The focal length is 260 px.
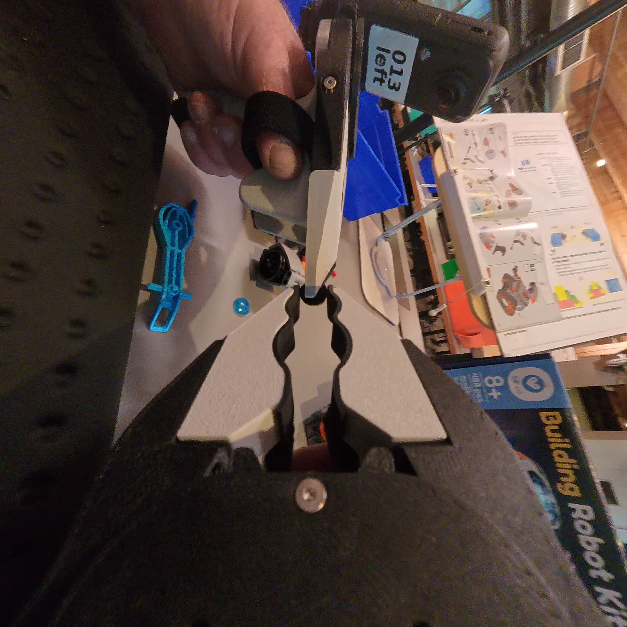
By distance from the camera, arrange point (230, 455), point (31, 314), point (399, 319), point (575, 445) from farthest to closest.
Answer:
point (399, 319) > point (575, 445) > point (31, 314) > point (230, 455)

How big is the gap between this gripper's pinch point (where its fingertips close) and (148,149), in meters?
0.152

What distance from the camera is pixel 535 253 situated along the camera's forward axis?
17.15 inches

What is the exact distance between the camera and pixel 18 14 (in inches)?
5.37

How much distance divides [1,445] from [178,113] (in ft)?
0.638

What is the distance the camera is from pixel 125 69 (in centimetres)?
17.8

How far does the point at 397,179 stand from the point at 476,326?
4.848 ft

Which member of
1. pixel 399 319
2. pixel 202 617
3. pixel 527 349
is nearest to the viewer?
pixel 202 617

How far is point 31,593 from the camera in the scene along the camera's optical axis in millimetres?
98

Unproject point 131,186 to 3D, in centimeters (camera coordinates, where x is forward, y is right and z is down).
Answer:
(16.4, -11.3, -7.9)

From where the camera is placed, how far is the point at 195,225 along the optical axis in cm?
21.8

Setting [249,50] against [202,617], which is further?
[249,50]

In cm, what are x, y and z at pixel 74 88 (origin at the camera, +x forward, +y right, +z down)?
(15.0, -13.6, -12.8)

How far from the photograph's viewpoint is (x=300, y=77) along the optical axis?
0.470 feet

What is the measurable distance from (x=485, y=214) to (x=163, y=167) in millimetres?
466

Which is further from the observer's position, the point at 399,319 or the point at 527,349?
the point at 399,319

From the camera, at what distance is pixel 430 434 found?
0.064 metres

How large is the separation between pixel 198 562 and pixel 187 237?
199 millimetres

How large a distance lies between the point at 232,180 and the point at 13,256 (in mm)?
193

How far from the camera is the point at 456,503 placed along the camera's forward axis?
1.91 inches

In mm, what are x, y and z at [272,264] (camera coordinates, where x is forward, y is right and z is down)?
(246, -38, -46)

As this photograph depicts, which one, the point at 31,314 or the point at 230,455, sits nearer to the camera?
the point at 230,455

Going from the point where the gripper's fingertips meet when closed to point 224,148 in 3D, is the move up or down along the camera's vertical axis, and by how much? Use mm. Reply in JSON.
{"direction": "up", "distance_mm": 86}

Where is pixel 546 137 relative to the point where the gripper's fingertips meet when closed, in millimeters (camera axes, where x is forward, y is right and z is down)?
(346, 440, -319)

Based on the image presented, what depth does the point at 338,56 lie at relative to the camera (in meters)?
0.123

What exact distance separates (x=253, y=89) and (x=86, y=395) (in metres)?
0.175

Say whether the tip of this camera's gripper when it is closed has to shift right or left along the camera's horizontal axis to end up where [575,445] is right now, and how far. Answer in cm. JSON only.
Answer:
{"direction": "right", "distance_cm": 30.1}
